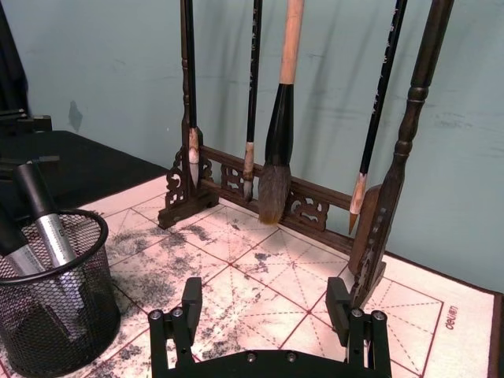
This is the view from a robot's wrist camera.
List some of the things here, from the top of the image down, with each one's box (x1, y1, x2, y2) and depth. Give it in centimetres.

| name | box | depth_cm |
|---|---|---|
| dark wooden brush stand | [158, 0, 454, 306] | 30.9 |
| calligraphy brush | [349, 0, 407, 234] | 25.9 |
| calligraphy brush | [258, 0, 304, 224] | 29.1 |
| calligraphy brush | [243, 0, 262, 202] | 33.2 |
| calligraphy brush | [184, 0, 199, 187] | 37.0 |
| black and silver marker | [13, 162, 84, 309] | 23.0 |
| white calligraphy practice mat | [69, 177, 502, 378] | 31.8 |
| black mesh pen holder | [0, 209, 120, 377] | 21.1 |

